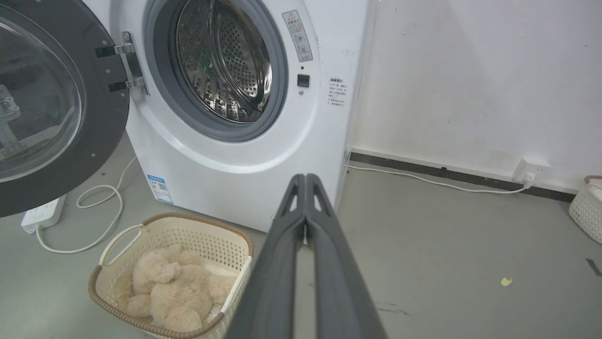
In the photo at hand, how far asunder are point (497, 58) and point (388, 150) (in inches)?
18.43

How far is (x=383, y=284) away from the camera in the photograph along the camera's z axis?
603mm

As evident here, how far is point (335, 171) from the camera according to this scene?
1.605 feet

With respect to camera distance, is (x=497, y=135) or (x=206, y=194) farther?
(x=497, y=135)

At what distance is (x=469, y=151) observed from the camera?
88.9 centimetres

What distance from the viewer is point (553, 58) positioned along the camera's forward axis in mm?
663

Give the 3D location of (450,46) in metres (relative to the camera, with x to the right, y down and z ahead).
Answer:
(0.492, -0.390, 0.735)

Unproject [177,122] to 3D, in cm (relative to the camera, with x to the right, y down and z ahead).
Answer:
(-31.3, -11.2, 58.5)

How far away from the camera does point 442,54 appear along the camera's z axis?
752 mm

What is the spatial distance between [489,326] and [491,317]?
27 millimetres

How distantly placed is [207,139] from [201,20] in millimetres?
317

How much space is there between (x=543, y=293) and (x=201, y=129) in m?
0.994

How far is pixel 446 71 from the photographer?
77.4 centimetres

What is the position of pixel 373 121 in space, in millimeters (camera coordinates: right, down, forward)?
(303, -184, 942)

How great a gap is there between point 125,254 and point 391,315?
0.634 metres

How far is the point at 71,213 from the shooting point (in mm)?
764

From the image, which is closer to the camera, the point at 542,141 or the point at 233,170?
the point at 233,170

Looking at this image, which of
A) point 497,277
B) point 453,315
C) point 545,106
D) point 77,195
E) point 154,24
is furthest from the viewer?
point 77,195

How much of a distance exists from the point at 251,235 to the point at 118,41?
0.587 metres

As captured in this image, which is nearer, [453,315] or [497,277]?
[453,315]

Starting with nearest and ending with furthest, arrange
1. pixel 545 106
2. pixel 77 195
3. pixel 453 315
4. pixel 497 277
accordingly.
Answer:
1. pixel 453 315
2. pixel 497 277
3. pixel 545 106
4. pixel 77 195

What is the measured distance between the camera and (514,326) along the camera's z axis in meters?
0.509

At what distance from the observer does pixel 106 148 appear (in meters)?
0.525
